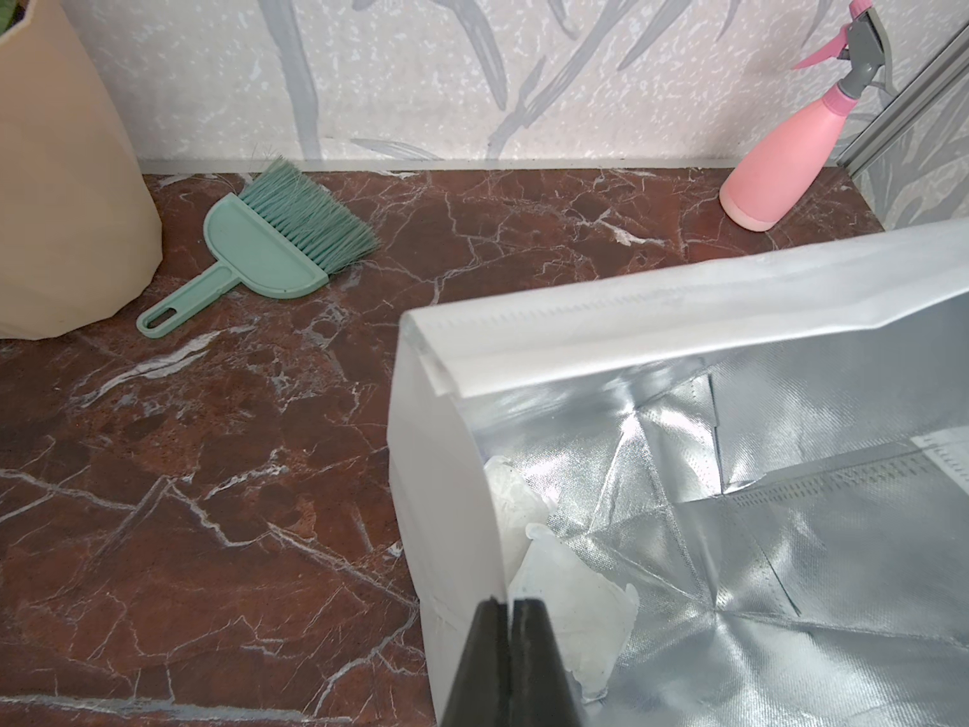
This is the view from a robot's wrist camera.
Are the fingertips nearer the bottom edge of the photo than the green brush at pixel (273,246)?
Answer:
yes
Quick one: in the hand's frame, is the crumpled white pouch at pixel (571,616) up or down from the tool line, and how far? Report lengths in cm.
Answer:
18.9 cm down
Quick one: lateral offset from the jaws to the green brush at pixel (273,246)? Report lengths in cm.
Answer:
21.5 cm left
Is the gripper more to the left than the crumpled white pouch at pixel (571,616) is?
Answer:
yes
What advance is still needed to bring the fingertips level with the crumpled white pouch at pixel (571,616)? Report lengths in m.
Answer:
about 0.137 m
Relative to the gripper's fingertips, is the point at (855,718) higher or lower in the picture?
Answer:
lower
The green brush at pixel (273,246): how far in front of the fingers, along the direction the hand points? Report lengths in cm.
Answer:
about 33.4 cm
